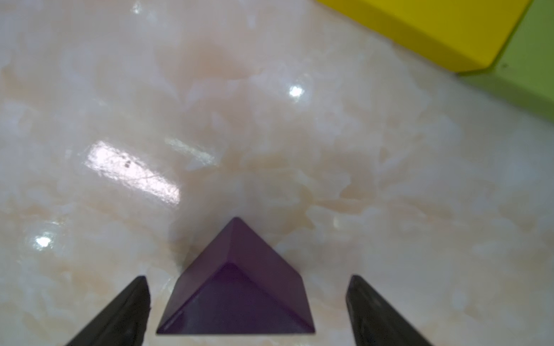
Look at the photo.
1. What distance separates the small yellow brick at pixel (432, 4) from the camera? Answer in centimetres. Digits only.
7.9
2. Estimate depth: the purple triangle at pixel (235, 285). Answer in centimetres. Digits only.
8.3
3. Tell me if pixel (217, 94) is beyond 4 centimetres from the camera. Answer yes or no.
yes
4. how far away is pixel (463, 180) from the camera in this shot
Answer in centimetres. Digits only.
11.3
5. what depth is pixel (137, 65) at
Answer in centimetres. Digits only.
8.7
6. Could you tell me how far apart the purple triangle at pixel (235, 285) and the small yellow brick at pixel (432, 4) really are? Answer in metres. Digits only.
0.107
